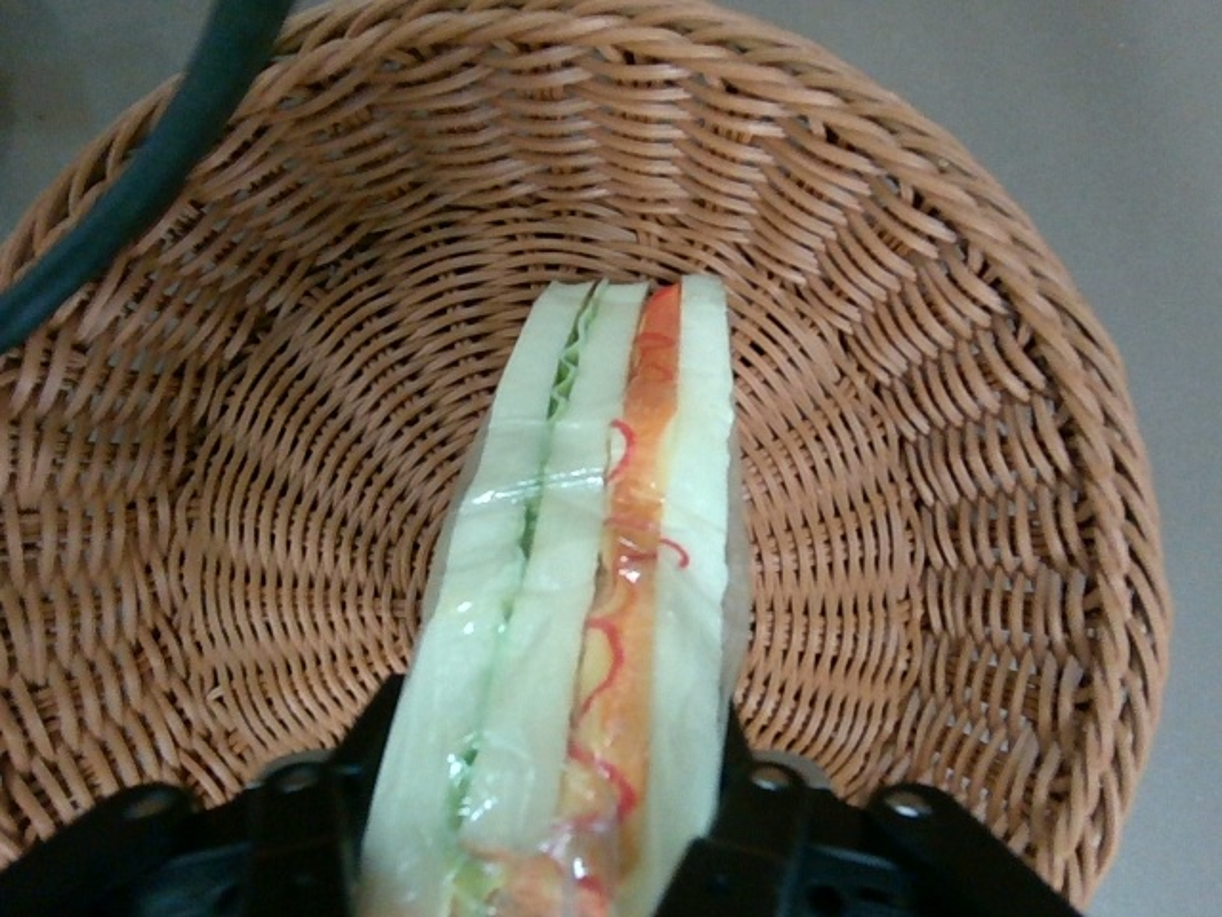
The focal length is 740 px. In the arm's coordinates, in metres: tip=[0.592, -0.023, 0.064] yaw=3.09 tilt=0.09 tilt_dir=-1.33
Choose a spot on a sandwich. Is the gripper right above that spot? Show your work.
Sandwich: at (594, 631)
Where the gripper would land: (561, 705)
Offset right in the image ~ 0.009 m
Offset up in the image ~ 0.031 m
Image right, in the arm's axes = (cos(yaw), sin(yaw)) = (cos(3.09), sin(3.09)) = (-0.999, 0.052)
Image up, in the arm's axes = (-sin(yaw), cos(yaw)) = (-0.052, -0.999)
Move = offset right * image right + offset up * image up = 0.009 * (-0.999, 0.052) + 0.031 * (-0.052, -0.999) = (-0.011, -0.031) m
Target = tip + move = (0.592, -0.023) + (-0.011, -0.031) = (0.581, -0.054) m
Length of the move = sqrt((-0.011)**2 + (-0.031)**2) = 0.033 m
Lined up (within 0.02 m)? 0.033 >= 0.02, so no
